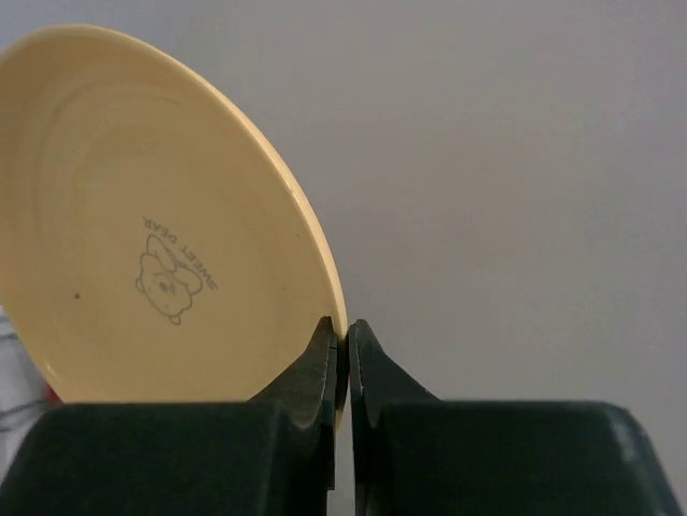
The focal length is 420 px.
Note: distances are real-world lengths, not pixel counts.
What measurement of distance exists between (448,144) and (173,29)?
1.058ft

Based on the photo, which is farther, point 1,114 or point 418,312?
point 418,312

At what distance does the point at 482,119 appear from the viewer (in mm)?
307

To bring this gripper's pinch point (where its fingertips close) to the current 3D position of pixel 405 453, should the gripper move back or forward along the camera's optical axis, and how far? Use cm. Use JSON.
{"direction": "back", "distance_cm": 11.6}

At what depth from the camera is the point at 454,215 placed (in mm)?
336

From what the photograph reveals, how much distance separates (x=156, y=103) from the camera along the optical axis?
0.472 ft

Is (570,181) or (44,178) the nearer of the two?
(44,178)

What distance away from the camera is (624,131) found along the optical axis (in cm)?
25.8

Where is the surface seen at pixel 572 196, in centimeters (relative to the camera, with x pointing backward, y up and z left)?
(-28.5, 4.6, -15.0)

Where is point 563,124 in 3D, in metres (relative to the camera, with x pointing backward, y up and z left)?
(-0.278, 0.092, -0.140)

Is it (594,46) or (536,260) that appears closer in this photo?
(594,46)

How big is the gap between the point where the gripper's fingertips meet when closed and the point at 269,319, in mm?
33

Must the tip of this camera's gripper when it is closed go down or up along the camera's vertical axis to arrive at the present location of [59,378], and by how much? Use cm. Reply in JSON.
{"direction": "down", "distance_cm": 3.5}

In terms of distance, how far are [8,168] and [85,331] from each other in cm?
8.0

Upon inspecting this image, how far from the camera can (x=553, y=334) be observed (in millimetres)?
314

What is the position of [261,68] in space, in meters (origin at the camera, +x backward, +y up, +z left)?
(-0.408, 0.189, 0.087)

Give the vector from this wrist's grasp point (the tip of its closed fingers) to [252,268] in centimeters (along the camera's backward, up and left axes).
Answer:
(-1.2, 2.0, 3.5)

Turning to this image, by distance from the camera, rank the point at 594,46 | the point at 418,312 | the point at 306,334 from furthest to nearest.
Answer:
the point at 418,312
the point at 594,46
the point at 306,334

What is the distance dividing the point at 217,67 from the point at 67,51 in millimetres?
332

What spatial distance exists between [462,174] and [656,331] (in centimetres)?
16.8

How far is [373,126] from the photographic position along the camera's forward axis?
0.357 meters

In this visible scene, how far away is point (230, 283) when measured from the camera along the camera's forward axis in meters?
0.167

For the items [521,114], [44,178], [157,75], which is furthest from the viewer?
[521,114]

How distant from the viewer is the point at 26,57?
143mm

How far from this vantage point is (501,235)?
31.9cm

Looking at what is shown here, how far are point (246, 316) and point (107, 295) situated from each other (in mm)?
77

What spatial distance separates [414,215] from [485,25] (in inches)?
5.77
